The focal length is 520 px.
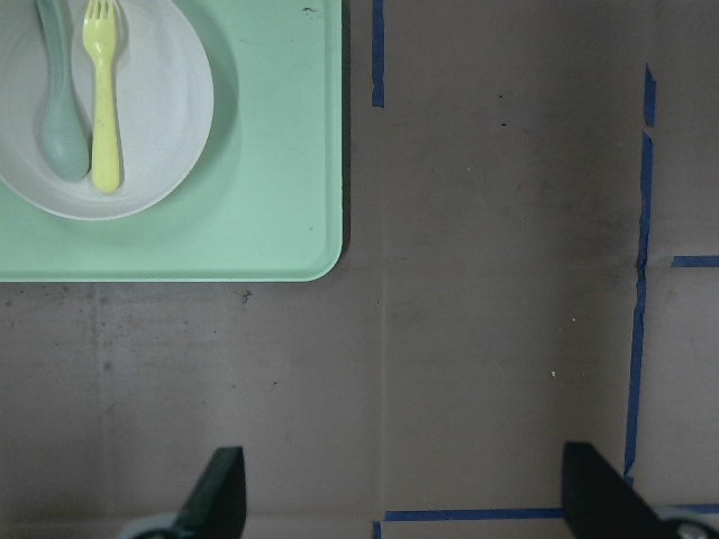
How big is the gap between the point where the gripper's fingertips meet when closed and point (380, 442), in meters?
0.33

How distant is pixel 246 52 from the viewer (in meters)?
0.43

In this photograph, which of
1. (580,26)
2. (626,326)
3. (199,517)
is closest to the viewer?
(199,517)

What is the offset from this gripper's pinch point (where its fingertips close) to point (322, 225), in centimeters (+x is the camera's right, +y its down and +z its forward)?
(-4.8, -9.5, 29.1)

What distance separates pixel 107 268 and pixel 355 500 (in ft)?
0.99

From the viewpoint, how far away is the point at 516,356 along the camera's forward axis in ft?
1.53

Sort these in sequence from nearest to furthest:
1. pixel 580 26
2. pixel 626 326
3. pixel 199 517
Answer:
pixel 199 517 → pixel 580 26 → pixel 626 326

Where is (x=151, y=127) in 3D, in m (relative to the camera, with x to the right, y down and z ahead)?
(-0.182, -0.117, 0.438)

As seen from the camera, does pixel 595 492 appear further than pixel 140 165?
No

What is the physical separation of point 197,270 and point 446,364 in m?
0.23

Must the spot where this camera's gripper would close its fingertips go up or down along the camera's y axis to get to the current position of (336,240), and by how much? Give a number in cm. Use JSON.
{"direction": "up", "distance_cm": 8.2}

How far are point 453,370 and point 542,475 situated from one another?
132 millimetres

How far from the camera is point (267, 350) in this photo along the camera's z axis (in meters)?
0.46

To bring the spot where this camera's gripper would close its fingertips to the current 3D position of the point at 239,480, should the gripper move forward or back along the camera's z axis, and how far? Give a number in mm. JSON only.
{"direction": "back", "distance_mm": 19}

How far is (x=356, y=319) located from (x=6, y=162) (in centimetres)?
32.3

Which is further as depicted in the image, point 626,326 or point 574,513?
point 626,326

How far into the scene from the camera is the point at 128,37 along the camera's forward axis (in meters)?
0.43

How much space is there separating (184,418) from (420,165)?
30.7 centimetres

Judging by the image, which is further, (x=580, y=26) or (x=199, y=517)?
(x=580, y=26)

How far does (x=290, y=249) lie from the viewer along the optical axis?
451mm

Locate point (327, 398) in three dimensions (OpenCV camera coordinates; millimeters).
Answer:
(-35, 119, 467)

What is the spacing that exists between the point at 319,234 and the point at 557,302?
0.22m

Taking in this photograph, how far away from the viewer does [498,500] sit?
482 mm

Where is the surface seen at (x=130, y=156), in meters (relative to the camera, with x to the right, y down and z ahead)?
(-0.200, -0.093, 0.440)

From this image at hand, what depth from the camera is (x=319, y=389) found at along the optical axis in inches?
18.33

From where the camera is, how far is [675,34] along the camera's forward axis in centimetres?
44.2

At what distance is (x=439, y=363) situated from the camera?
466 millimetres
